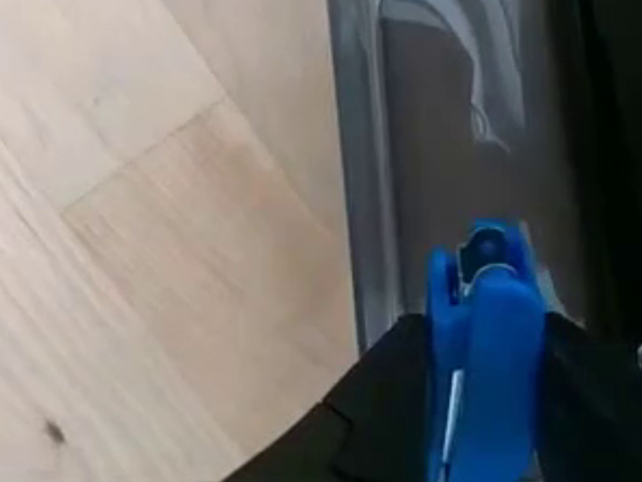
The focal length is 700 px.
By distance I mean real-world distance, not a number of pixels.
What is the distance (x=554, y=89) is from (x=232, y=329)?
9.2 cm

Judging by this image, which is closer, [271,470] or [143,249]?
[271,470]

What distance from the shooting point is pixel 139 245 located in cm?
16.7

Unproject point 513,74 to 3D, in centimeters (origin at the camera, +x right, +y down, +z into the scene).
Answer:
(4.3, -3.7, 15.1)

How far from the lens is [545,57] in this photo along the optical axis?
0.149 metres

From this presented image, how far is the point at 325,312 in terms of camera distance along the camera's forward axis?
0.167 meters

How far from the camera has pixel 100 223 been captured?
16.7 cm

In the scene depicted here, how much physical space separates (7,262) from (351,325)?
8.0cm

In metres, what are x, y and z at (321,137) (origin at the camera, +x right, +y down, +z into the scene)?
(0.001, -0.023, 0.159)

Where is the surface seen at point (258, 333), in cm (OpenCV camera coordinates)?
(-1.4, 2.2, 16.9)

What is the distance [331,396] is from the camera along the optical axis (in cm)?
7.7

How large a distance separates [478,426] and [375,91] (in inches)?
3.30

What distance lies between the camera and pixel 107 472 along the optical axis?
179 millimetres

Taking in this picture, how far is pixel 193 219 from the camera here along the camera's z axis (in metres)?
0.165

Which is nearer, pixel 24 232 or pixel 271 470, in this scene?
pixel 271 470

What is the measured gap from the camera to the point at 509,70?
0.151 m

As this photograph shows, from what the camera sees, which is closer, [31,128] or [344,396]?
[344,396]

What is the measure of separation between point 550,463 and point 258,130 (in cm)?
9.9

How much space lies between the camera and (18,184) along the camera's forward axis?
0.548 feet

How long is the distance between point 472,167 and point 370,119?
0.083 ft
